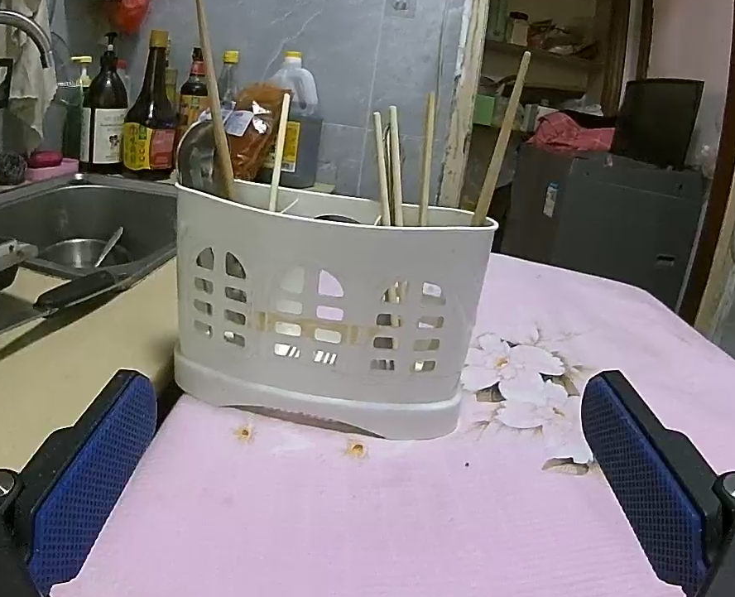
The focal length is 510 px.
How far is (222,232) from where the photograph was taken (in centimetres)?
26.5

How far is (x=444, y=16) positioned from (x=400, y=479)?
890 mm

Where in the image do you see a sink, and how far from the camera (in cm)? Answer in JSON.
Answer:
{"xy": [97, 218], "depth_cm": 77.1}

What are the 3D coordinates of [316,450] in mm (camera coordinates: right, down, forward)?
(-28, 85, 274)

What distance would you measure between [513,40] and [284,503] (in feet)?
7.39

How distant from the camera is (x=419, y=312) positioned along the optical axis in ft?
0.89

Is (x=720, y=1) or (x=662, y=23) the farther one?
(x=662, y=23)

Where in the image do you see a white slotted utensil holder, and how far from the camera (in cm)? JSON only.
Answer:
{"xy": [333, 314], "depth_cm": 27.0}

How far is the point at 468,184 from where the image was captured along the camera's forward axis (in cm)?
224.0

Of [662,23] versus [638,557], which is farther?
[662,23]

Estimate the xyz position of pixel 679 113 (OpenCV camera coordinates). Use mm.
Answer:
(988, -547, 1297)

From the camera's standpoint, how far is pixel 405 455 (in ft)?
0.91

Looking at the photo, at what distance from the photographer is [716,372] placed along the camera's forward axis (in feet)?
1.31

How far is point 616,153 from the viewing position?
1.69 meters

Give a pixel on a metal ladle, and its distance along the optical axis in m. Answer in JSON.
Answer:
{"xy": [196, 160], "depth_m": 0.282}

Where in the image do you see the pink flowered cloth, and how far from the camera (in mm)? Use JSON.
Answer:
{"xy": [362, 566], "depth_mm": 198}

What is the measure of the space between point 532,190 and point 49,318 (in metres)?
1.50

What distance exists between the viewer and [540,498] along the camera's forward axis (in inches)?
9.76

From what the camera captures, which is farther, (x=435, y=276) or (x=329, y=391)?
(x=329, y=391)

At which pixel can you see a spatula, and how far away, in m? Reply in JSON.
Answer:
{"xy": [88, 289], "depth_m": 0.352}

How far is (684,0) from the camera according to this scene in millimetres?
1368

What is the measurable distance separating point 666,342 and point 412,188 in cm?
63.6
